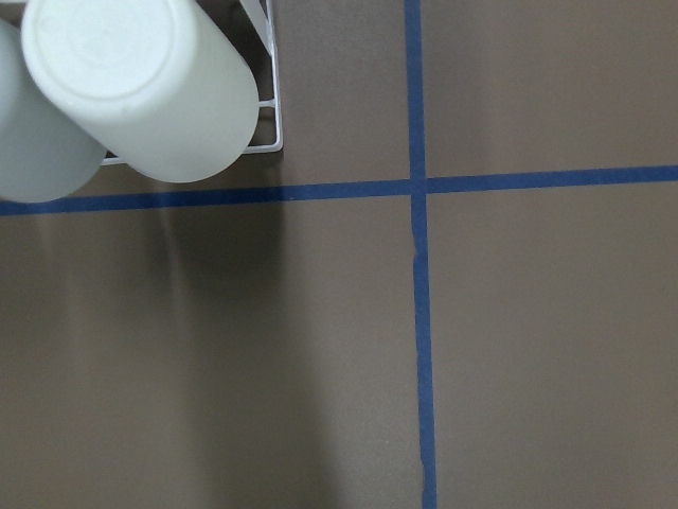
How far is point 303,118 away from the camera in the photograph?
0.315m

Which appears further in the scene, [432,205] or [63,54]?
[432,205]

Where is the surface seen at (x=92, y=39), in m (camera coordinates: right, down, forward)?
(-0.080, -0.068, 0.157)

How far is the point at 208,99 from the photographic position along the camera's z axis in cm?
18.0

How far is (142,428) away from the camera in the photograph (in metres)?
0.332

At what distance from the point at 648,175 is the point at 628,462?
188 mm

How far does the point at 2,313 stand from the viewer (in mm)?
330

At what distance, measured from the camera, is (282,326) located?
32.4 centimetres

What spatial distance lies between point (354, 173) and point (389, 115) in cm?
4.3

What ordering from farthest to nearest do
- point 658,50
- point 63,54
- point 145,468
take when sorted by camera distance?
point 145,468 > point 658,50 > point 63,54

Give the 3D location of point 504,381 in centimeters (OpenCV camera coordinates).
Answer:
(10.8, 8.4, 32.2)

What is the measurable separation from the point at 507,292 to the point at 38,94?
0.894 feet

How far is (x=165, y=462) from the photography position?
33.3 centimetres

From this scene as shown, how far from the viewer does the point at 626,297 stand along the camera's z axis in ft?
1.036

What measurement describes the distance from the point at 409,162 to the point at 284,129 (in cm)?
8.3

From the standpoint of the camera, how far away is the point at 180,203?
0.321 m

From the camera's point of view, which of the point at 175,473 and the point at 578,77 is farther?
the point at 175,473

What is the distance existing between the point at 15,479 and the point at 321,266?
0.852ft

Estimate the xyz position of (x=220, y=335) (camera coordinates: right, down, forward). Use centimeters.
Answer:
(-7.9, 5.5, 32.6)

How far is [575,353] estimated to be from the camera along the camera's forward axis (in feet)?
1.047

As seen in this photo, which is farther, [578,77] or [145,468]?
[145,468]

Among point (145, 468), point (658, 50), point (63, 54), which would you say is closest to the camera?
point (63, 54)

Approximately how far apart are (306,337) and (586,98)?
0.235 metres
